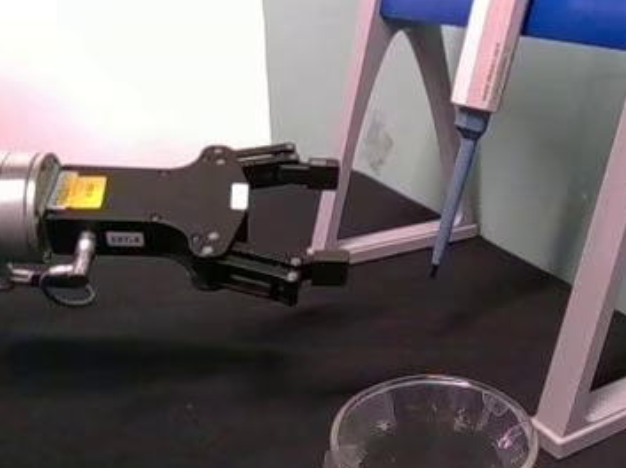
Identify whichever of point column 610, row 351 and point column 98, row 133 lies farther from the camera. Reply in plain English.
The farther one is point column 98, row 133.
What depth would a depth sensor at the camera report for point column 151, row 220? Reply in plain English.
Roughly 35.0 cm.
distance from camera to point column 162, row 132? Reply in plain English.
Close to 106.4 cm.
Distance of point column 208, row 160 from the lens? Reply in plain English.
38.6 cm, roughly.
